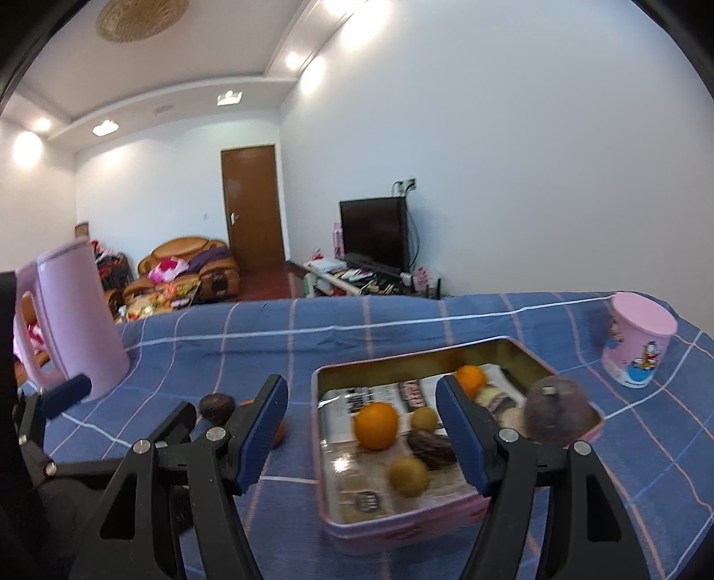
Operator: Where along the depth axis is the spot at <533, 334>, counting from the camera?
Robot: 28.3 cm
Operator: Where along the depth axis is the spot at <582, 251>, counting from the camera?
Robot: 76.4 cm
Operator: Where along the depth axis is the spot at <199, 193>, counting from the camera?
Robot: 336.2 cm
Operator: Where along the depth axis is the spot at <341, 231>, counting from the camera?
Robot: 225.9 cm
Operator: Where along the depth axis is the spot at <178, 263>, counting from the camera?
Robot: 286.2 cm
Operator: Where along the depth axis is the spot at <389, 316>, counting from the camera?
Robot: 31.4 cm
